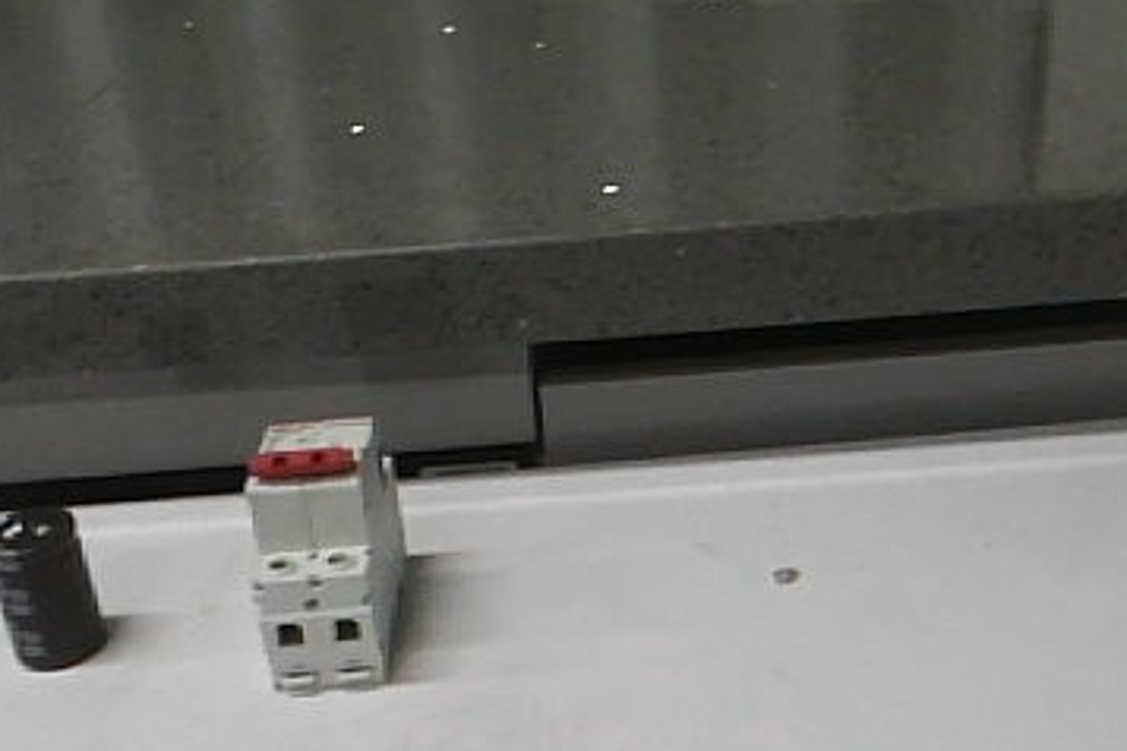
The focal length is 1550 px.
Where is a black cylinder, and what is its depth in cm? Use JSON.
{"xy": [36, 566], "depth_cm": 49.2}
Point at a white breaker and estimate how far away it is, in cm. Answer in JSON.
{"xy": [323, 487], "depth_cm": 46.9}
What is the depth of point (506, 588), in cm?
53.1
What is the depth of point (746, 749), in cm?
44.3
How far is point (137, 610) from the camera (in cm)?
54.0
